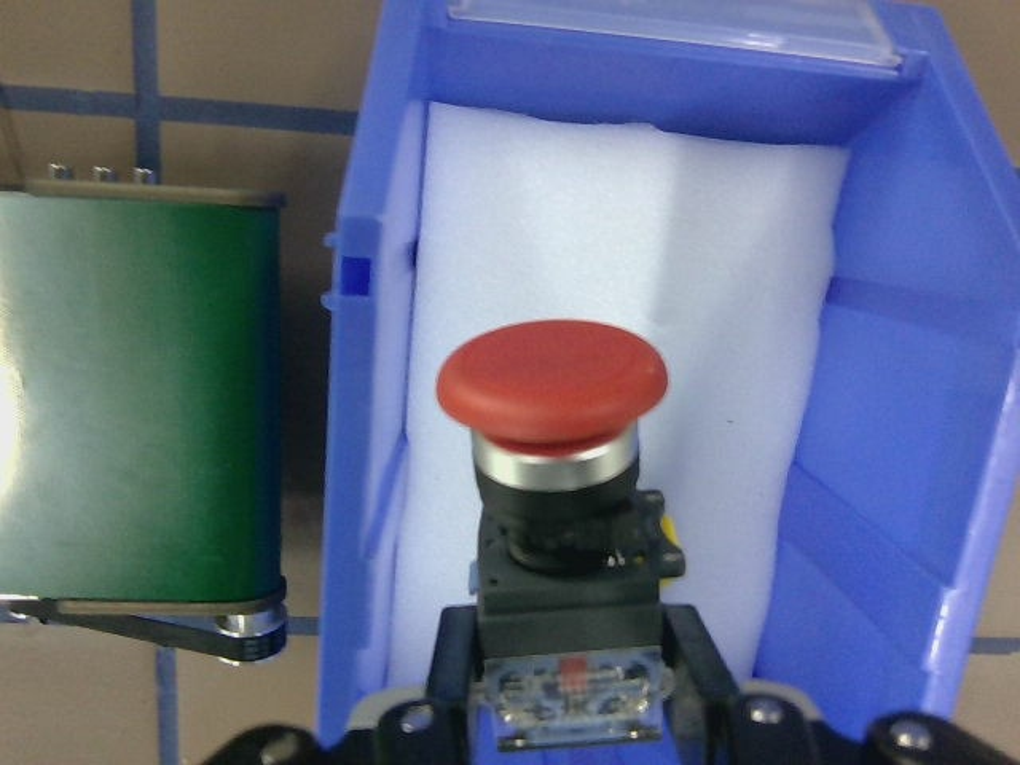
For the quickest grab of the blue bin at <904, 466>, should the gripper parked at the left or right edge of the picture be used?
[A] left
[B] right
[B] right
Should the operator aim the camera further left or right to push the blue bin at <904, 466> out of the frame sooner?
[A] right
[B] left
[B] left
